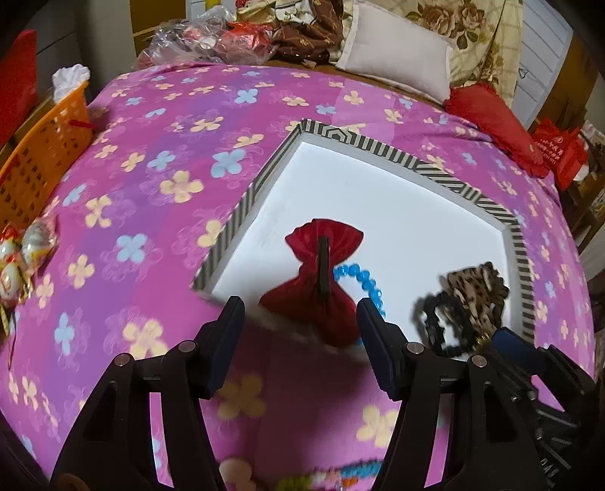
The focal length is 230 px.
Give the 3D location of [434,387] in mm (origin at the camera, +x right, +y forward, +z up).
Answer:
(42, 54, -44)

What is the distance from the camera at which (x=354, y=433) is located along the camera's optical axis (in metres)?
0.13

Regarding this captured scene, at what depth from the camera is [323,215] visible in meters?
0.22

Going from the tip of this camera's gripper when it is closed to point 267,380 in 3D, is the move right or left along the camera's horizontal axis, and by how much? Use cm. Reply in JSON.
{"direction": "left", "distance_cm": 2.3}

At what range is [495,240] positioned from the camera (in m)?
0.24

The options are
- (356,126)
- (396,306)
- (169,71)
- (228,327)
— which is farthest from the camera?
(169,71)

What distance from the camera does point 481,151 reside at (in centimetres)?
37.6

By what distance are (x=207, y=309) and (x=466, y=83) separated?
1.08 m

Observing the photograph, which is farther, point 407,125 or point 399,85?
point 399,85

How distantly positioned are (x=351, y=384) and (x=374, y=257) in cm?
11.2

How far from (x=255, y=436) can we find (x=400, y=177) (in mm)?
305

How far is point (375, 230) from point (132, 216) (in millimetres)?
252

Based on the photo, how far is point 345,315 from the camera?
0.497ft

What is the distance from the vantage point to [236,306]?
0.11 meters

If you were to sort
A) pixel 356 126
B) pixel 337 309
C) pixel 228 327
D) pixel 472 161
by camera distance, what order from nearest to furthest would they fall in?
pixel 228 327
pixel 337 309
pixel 356 126
pixel 472 161

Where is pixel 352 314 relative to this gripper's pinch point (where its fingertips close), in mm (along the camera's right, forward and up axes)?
(37, 23, -12)

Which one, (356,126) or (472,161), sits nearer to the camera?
(356,126)

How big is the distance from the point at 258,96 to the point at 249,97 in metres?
0.02

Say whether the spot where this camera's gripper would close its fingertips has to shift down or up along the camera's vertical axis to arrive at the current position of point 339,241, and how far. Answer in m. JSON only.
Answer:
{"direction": "up", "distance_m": 0.039}

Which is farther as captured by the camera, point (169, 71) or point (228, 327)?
point (169, 71)

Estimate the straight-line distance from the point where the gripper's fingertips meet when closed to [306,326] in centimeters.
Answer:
4.6

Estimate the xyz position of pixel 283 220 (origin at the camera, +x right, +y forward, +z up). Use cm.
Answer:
(-1.5, 21.2, 2.4)

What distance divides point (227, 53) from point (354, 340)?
76.3 cm

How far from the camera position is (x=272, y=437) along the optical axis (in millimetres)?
124

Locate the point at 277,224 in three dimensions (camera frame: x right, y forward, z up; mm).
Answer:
(-19, 210, 21)

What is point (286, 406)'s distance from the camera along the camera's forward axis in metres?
0.14

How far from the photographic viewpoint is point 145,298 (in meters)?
0.16
